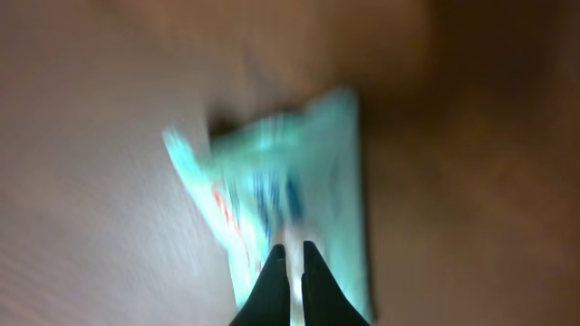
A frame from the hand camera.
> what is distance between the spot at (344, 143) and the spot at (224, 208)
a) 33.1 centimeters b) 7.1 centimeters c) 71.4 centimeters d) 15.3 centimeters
b
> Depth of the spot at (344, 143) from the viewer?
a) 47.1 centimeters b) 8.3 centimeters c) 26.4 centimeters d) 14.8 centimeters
d
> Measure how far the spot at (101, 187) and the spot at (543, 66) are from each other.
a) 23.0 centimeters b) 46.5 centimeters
a
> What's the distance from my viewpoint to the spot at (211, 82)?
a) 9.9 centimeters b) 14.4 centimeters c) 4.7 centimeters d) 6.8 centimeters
b
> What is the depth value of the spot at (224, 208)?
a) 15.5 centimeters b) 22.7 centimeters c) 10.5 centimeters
a
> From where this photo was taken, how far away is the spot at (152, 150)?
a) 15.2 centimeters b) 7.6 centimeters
a
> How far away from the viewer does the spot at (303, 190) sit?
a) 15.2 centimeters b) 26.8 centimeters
a
